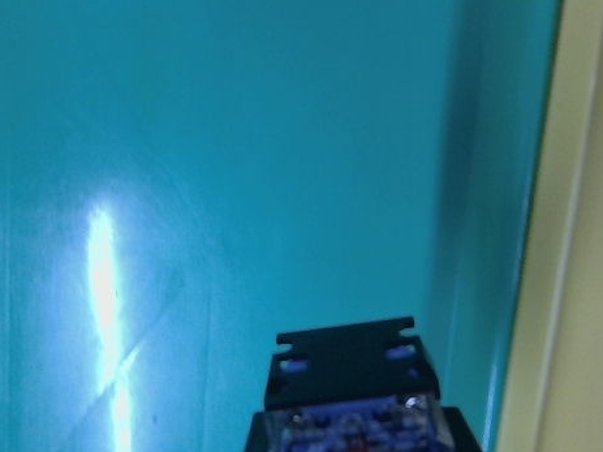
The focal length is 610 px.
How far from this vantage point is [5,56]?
25.3 centimetres

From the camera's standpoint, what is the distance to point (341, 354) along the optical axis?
0.15 m

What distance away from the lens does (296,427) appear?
0.421 feet

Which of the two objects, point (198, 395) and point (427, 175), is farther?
point (198, 395)

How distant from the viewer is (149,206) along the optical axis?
258mm

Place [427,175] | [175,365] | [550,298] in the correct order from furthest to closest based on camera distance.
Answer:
[175,365], [427,175], [550,298]

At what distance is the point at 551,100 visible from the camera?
218mm

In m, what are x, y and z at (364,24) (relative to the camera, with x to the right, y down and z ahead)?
(0.025, -0.081, 0.242)

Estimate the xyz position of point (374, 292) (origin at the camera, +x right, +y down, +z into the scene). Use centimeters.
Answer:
(3.1, 2.8, 25.7)

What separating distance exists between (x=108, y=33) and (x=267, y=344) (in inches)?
5.76

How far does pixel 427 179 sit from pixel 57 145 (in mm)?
156

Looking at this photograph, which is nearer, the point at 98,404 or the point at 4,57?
the point at 4,57

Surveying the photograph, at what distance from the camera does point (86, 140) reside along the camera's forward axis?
0.26 meters

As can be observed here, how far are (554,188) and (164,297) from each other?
0.17 metres

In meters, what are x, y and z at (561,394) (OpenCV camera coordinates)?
(0.112, 0.072, 0.259)

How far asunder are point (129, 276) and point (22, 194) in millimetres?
57

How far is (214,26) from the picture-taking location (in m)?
0.25

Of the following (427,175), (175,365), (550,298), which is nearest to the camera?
(550,298)

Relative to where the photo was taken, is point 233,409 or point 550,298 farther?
point 233,409

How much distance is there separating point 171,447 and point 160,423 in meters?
0.01

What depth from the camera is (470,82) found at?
24.2 cm

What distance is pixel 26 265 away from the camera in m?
0.27
